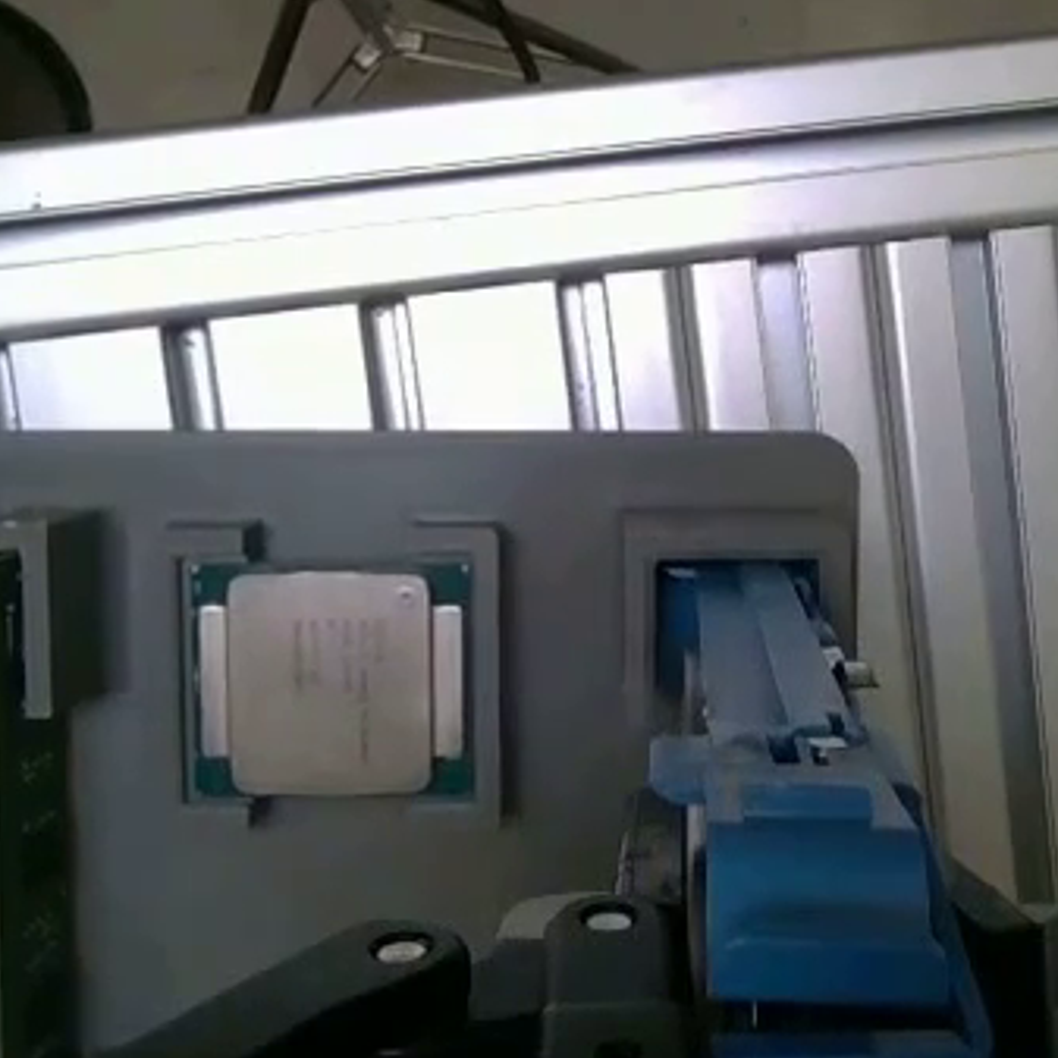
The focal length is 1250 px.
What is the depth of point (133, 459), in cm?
23.9
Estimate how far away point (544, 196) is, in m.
0.26
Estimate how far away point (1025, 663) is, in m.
0.27
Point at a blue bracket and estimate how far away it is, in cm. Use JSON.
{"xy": [839, 984], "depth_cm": 10.7}
